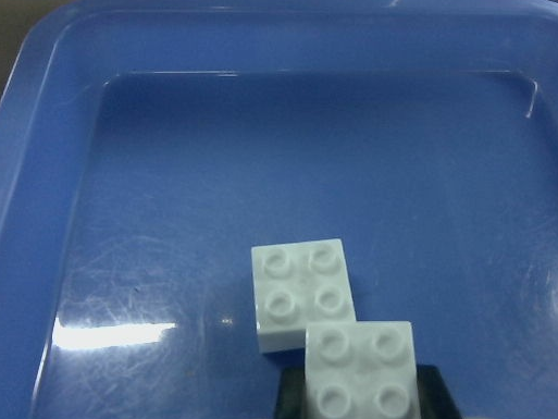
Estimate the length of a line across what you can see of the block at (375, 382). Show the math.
Physical size ~ 3.1 cm
Edge pixels: (305, 384), (415, 381)
Size in the image = sqrt((415 - 305)**2 + (384 - 381)**2) = 110 px
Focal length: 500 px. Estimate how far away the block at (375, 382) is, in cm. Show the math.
Depth = focal length * physical size / size in the image = 500 * 3.1 / 110 = 14.1 cm
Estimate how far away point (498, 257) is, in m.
0.202
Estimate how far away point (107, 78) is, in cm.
24.0
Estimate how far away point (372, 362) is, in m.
0.144
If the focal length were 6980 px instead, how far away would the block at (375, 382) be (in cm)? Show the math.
Depth = focal length * physical size / size in the image = 6980 * 3.1 / 110 = 196.7 cm
